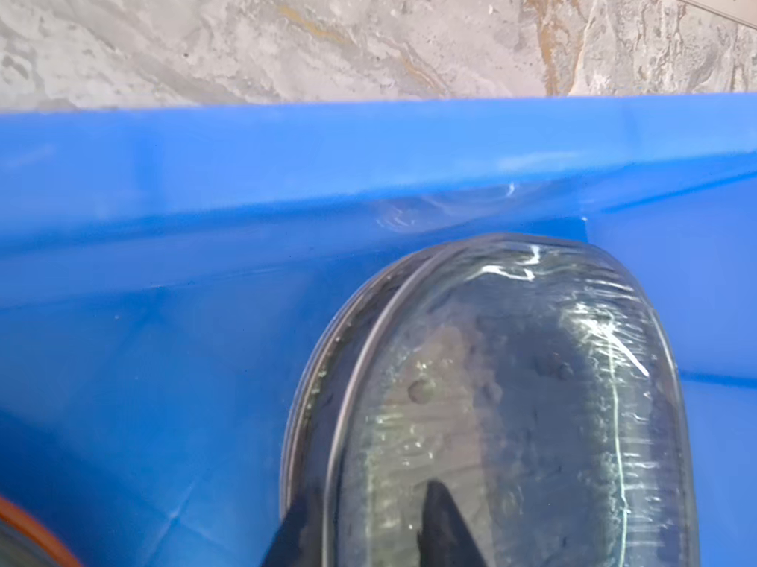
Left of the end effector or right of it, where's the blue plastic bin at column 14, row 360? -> left
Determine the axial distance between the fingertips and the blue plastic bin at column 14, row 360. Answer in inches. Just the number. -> 1.3
